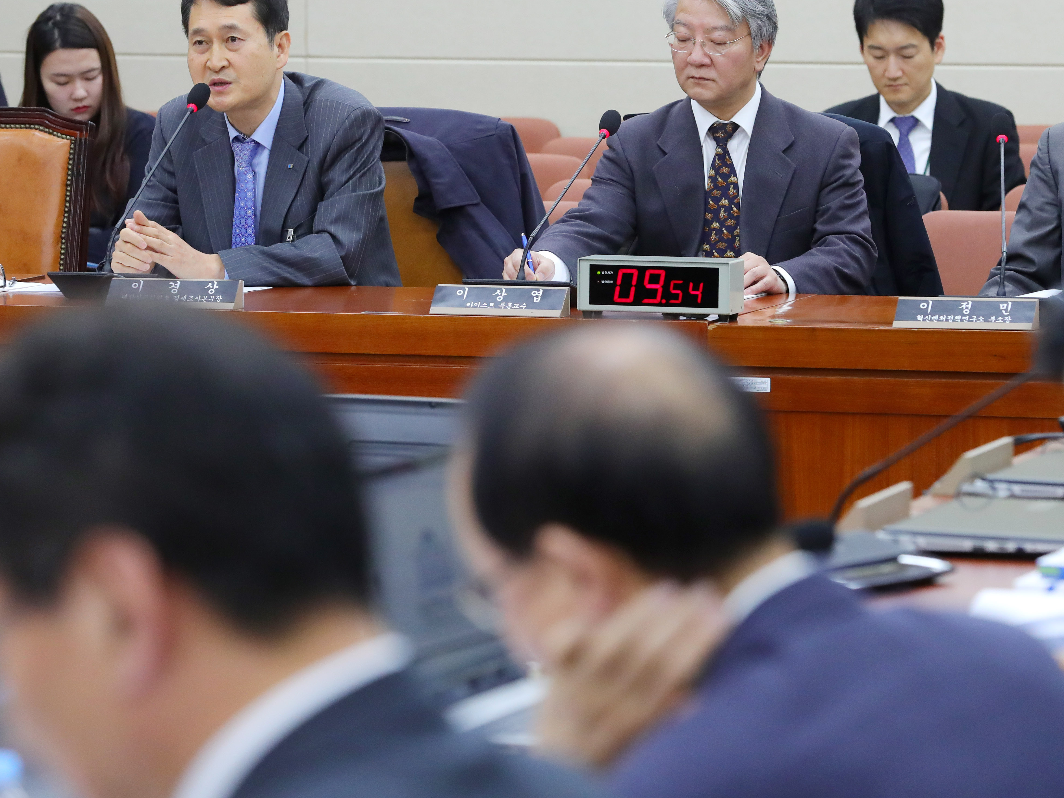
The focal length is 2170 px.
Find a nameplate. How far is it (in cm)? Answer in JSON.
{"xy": [967, 313], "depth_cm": 298.3}
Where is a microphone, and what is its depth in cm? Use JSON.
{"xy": [923, 442], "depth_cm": 224.6}
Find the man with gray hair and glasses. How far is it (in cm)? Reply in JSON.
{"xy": [716, 157], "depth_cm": 367.3}
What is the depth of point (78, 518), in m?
1.541
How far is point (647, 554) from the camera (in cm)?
169.7
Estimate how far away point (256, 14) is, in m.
3.693
